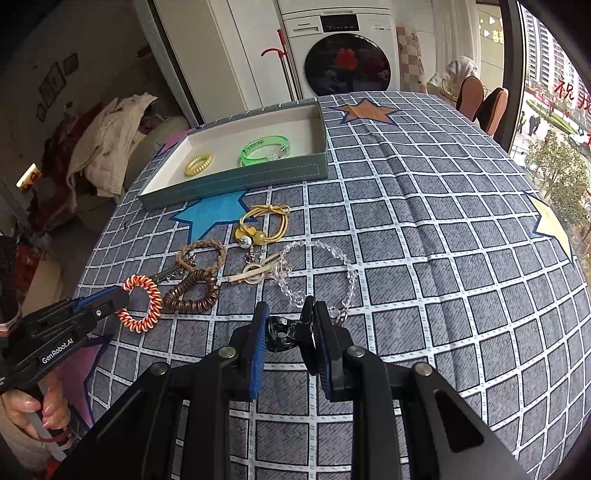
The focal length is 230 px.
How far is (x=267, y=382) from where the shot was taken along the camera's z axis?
14.4cm

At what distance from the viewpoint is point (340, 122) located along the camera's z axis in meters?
0.35

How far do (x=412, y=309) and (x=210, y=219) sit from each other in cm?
23.4

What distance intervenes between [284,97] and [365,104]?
1.03 metres

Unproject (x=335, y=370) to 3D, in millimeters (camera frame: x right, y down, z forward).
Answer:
(15, 39, 67)

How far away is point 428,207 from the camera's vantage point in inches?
7.85

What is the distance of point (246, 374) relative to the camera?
2.61 inches

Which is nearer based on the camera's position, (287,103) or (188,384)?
(188,384)

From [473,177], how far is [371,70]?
1.17m

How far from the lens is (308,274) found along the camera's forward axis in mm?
189

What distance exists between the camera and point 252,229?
227 mm

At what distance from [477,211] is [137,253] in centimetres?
42.8

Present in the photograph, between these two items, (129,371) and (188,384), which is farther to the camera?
(129,371)

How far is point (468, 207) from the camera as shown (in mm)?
189

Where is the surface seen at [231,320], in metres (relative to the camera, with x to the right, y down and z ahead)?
(-0.048, 0.057, 0.178)

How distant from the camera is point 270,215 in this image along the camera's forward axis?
24.2 centimetres

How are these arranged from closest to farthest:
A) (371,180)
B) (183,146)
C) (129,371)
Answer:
(129,371) → (371,180) → (183,146)
